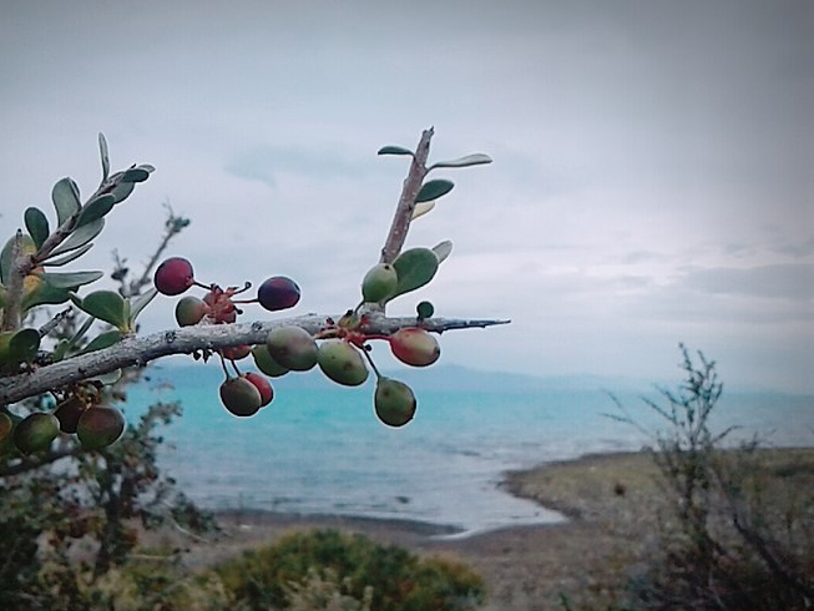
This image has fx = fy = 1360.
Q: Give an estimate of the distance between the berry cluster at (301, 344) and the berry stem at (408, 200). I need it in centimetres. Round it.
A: around 5 cm
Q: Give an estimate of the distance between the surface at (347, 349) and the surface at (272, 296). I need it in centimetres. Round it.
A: around 3 cm
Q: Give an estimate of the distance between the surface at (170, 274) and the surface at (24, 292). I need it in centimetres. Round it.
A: around 3 cm
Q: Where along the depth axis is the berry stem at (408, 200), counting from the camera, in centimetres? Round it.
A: around 30 cm
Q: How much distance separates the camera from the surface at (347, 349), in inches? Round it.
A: around 11 in
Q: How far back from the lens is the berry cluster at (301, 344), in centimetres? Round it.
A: around 27 cm
